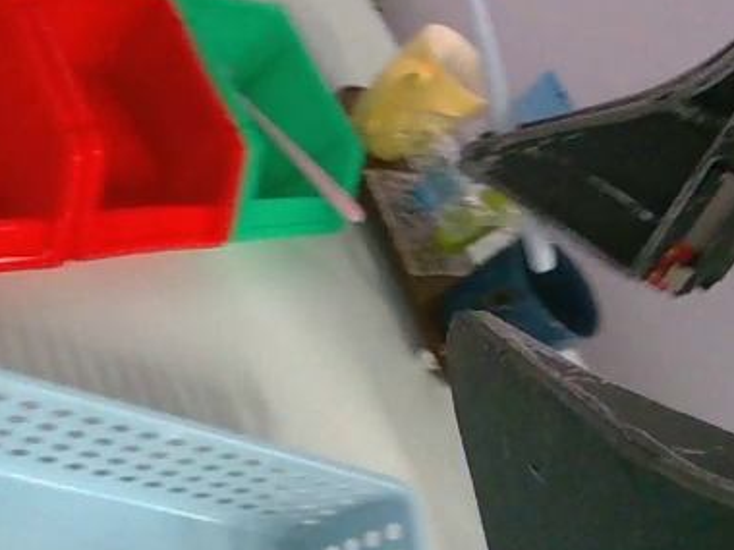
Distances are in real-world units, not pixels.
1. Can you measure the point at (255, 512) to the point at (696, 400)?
55 centimetres.
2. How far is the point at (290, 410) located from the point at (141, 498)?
14 centimetres.
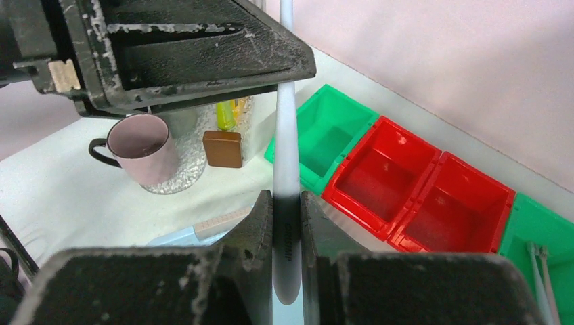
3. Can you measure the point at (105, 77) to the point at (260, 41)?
6 centimetres.
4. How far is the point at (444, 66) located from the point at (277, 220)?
60 centimetres.
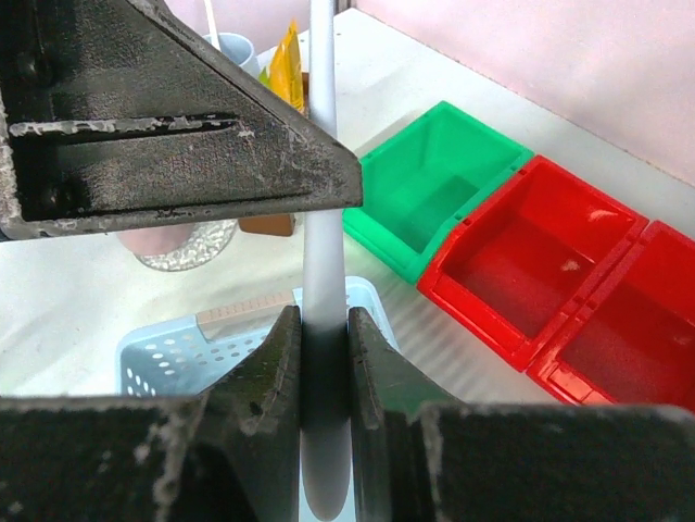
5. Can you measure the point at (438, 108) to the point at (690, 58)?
27 centimetres.
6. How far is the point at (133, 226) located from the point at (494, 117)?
61 centimetres.
